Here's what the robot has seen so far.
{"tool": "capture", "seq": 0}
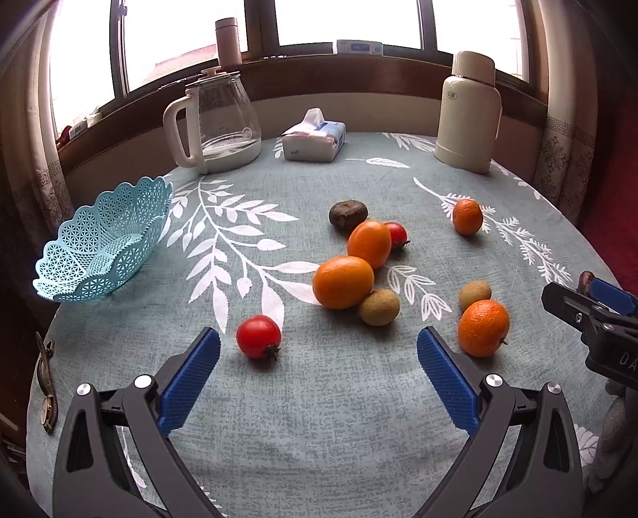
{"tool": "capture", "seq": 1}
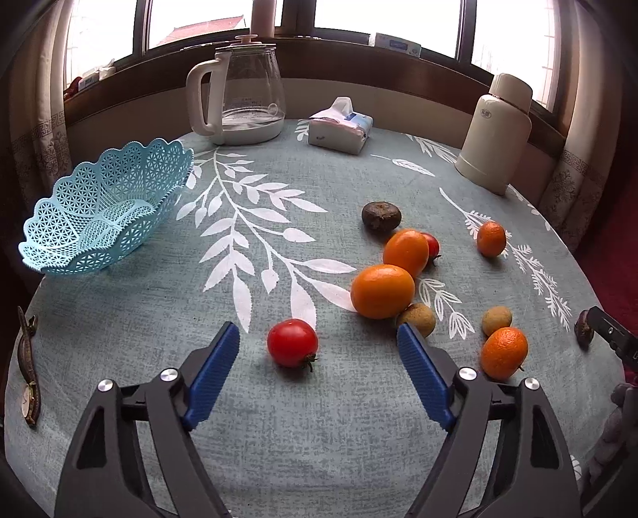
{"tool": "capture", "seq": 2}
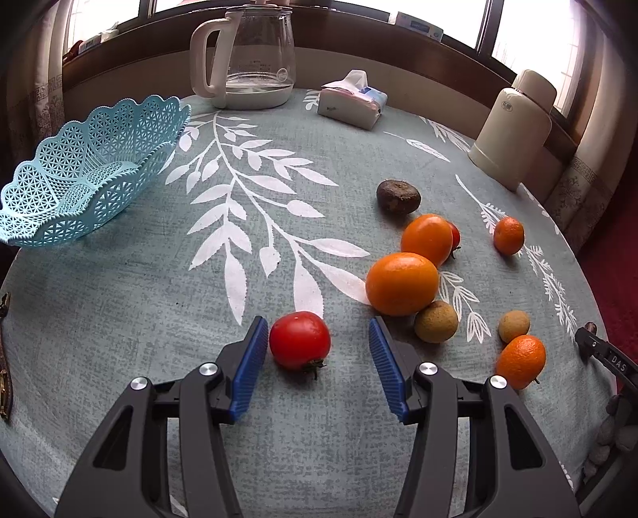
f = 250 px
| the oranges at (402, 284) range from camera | 124 millimetres |
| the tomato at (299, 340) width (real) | 29 millimetres |
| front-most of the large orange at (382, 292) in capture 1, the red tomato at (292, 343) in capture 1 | The red tomato |
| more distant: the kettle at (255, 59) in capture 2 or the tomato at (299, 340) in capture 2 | The kettle |
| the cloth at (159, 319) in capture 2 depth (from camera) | 113 millimetres |
